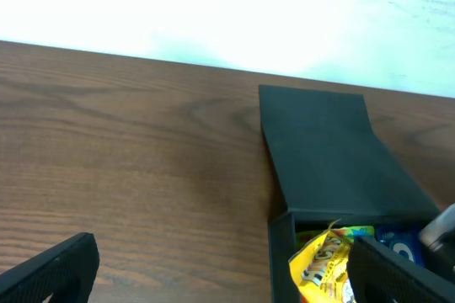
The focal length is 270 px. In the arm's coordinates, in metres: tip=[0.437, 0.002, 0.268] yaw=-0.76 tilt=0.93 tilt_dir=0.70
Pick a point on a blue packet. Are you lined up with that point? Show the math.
Blue packet: at (399, 238)
Where the gripper would land if it went straight down: (185, 277)
Error right in the picture ≈ 0.270 m
Error up in the picture ≈ 0.047 m
Picture right, in the arm's axes = (cos(yaw), sin(yaw)) = (cos(-0.76), sin(-0.76)) = (0.725, -0.689)
Picture up, in the arm's axes = (-sin(yaw), cos(yaw)) = (0.689, 0.725)
Move = error right × picture right + error up × picture up = 0.270 × (0.725, -0.689) + 0.047 × (0.689, 0.725) = (0.228, -0.152) m
Goal = tip + move = (0.437, 0.002) + (0.228, -0.152) = (0.665, -0.150) m
Length of the move = √(0.228² + (-0.152)²) = 0.274 m
Lined up (within 0.02 m)? 0.274 ≥ 0.02, so no
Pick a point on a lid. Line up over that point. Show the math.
Lid: at (343, 177)
Where the gripper would land if it went straight down: (185, 277)
Error right in the picture ≈ 0.200 m
Error up in the picture ≈ 0.124 m
Picture right, in the arm's axes = (cos(yaw), sin(yaw)) = (cos(-0.76), sin(-0.76)) = (0.725, -0.689)
Picture up, in the arm's axes = (-sin(yaw), cos(yaw)) = (0.689, 0.725)
Move = error right × picture right + error up × picture up = 0.200 × (0.725, -0.689) + 0.124 × (0.689, 0.725) = (0.230, -0.048) m
Goal = tip + move = (0.437, 0.002) + (0.230, -0.048) = (0.667, -0.046) m
Length of the move = √(0.230² + (-0.048)²) = 0.235 m
Lined up before the move (within 0.02 m)? 0.235 ≥ 0.02, so no
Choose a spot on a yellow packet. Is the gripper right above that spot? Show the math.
Yellow packet: at (317, 263)
Where the gripper would land if it went straight down: (185, 277)
Error right in the picture ≈ 0.134 m
Error up in the picture ≈ 0.011 m
Picture right, in the arm's axes = (cos(yaw), sin(yaw)) = (cos(-0.76), sin(-0.76)) = (0.725, -0.689)
Picture up, in the arm's axes = (-sin(yaw), cos(yaw)) = (0.689, 0.725)
Move = error right × picture right + error up × picture up = 0.134 × (0.725, -0.689) + 0.011 × (0.689, 0.725) = (0.105, -0.084) m
Goal = tip + move = (0.437, 0.002) + (0.105, -0.084) = (0.542, -0.082) m
Length of the move = √(0.105² + (-0.084)²) = 0.134 m
Lined up (within 0.02 m)? 0.134 ≥ 0.02, so no
